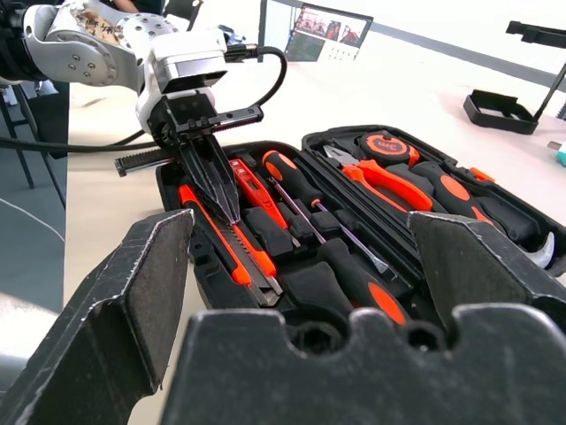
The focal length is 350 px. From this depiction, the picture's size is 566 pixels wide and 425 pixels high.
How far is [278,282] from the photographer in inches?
9.02

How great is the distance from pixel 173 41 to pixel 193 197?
111mm

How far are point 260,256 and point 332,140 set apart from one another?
20.9cm

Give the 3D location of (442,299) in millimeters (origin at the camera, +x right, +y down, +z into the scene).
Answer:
(40, 22, 85)

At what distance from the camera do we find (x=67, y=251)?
0.834 feet

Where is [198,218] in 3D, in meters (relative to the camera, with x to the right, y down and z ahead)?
(-0.060, 0.005, 0.260)

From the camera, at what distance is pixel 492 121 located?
56.7 cm

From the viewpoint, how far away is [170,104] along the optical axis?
25.0 cm

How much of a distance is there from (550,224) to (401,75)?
616mm

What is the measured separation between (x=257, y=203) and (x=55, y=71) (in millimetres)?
202

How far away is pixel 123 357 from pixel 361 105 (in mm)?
597

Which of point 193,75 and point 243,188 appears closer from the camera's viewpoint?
point 193,75

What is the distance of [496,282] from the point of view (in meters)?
0.06

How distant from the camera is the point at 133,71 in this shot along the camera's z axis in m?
0.28

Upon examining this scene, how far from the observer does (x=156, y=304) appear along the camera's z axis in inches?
2.75

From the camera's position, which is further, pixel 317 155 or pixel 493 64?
pixel 493 64

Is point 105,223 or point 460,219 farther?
point 105,223

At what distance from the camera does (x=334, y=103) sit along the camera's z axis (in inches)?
23.37

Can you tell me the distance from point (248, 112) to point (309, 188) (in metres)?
0.09

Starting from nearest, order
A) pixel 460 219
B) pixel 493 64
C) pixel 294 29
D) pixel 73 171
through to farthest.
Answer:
1. pixel 460 219
2. pixel 73 171
3. pixel 493 64
4. pixel 294 29

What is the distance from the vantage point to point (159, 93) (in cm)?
24.4

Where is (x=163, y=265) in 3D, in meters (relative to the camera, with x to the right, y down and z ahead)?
(-0.025, 0.012, 0.075)

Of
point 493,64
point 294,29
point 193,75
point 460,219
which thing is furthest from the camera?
point 294,29
